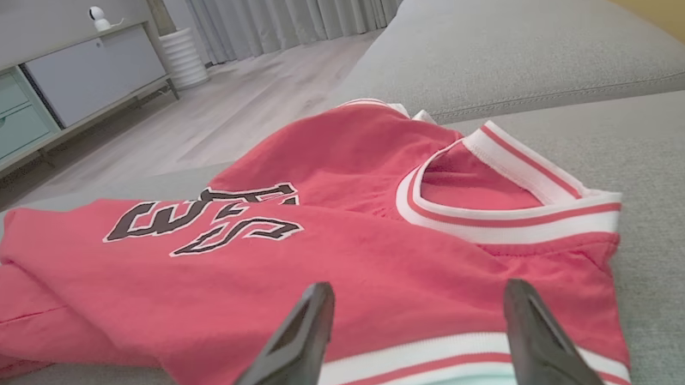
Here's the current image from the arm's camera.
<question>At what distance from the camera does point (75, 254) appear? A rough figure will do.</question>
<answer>It's about 25 cm away.</answer>
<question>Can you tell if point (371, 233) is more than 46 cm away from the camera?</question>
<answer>nope</answer>
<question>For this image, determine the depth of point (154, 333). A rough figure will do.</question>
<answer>Somewhere near 18 cm.</answer>
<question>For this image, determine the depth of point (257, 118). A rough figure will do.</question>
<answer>Point (257, 118) sits about 219 cm away.</answer>
